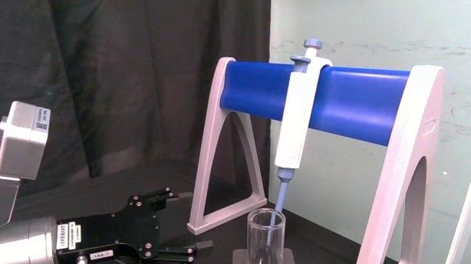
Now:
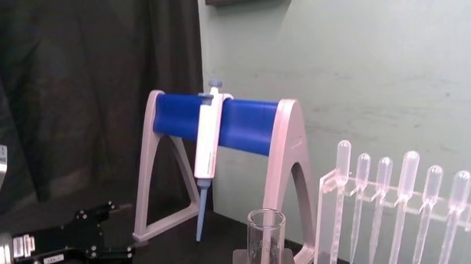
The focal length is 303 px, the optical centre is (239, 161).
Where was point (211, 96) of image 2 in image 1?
[307, 60]
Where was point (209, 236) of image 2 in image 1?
hidden
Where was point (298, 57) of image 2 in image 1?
[392, 27]
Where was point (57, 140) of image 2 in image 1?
[111, 113]
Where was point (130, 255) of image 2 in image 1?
[191, 258]
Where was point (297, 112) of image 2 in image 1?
[438, 86]
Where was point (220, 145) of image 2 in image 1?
[310, 126]
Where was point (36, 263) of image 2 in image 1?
[81, 259]
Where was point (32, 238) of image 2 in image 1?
[79, 226]
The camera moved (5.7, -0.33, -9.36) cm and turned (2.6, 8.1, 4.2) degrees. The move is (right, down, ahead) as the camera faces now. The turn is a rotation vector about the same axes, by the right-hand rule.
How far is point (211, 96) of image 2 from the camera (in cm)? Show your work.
Match in image 1: (307, 60)
Lens distortion: small
With the camera's turn undone = (307, 60) rotated by (-2.6, -8.1, -4.2) degrees = (256, 74)
Disparity in x = 256 - 211 = 45 px
Pixels from centre = 256 - 239 = 17 px
Depth = (focal length * move right - pixels from centre * move ahead) / disparity = (303 * 5.7 - 17 * (-9.36)) / 45 = (1727.1 - (-159.12)) / 45 = 1886.22 / 45 = 41.9 cm
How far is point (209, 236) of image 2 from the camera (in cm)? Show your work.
Match in image 1: hidden, so can't triangulate
Estimated depth: about 59.3 cm
